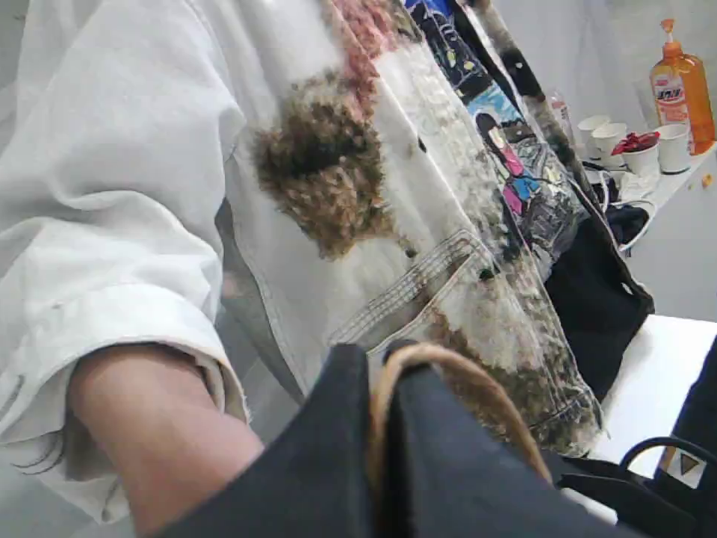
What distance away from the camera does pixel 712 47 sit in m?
3.682

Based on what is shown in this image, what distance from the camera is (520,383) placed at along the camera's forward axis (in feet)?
1.984

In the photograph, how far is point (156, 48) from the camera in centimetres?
41.4

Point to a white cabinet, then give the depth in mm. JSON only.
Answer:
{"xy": [690, 225], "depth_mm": 1392}

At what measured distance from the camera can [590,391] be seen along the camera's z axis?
0.641 meters

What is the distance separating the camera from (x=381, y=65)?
20.00 inches

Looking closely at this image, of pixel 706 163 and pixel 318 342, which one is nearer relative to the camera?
pixel 318 342

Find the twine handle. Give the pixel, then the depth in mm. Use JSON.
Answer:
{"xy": [414, 359], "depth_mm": 108}

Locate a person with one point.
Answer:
[137, 186]

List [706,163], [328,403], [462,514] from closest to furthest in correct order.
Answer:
1. [462,514]
2. [328,403]
3. [706,163]

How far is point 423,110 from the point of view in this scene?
20.74 inches

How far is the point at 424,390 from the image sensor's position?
9.7cm

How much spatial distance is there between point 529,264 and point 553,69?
3.977ft

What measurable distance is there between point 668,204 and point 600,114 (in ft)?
1.518

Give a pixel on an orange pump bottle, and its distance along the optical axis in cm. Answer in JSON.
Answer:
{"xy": [682, 85], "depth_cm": 135.9}

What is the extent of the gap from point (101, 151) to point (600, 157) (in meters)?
1.304

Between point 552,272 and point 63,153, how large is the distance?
0.467 meters

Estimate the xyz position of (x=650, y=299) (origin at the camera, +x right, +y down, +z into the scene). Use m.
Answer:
(0.335, 0.034, 0.778)

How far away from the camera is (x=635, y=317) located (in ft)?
2.505

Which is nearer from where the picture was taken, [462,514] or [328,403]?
[462,514]

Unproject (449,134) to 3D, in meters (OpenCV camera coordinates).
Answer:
(0.074, -0.109, 0.541)
